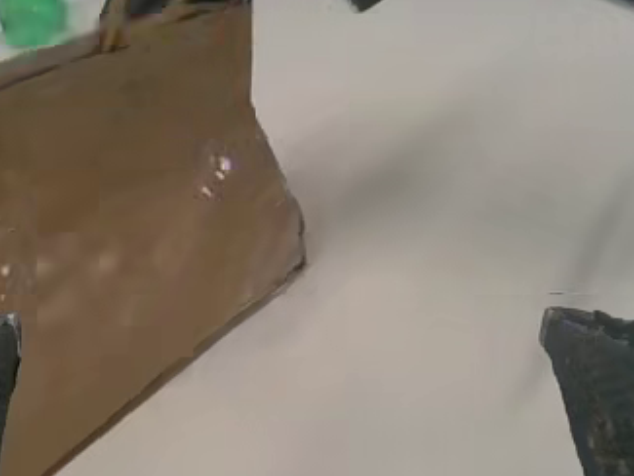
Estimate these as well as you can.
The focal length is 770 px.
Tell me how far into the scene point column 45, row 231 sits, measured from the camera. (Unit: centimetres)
24.1
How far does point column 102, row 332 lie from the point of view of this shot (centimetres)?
26.0
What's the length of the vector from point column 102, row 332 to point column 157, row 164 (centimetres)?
6.2
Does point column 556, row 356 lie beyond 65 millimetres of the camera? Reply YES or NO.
YES.
